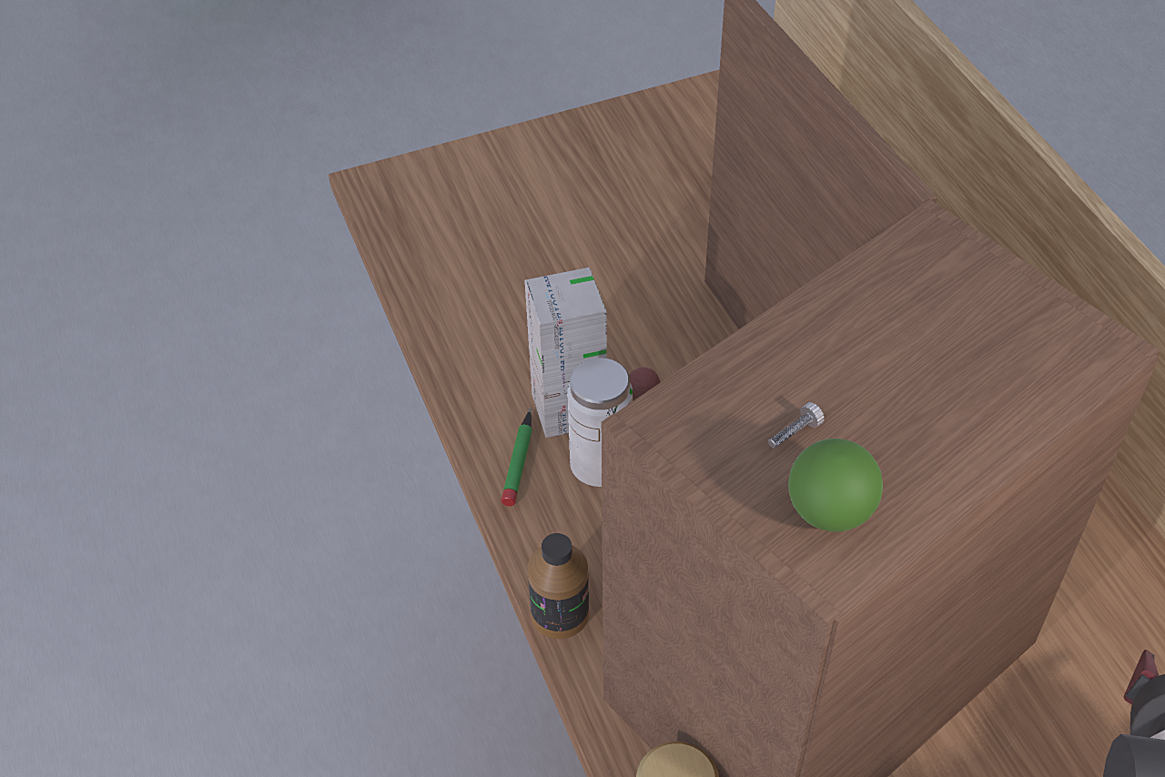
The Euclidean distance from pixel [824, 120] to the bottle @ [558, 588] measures 53 cm.
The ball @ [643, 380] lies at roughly 168 cm from the camera.
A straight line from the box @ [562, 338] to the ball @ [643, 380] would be 16 cm long.
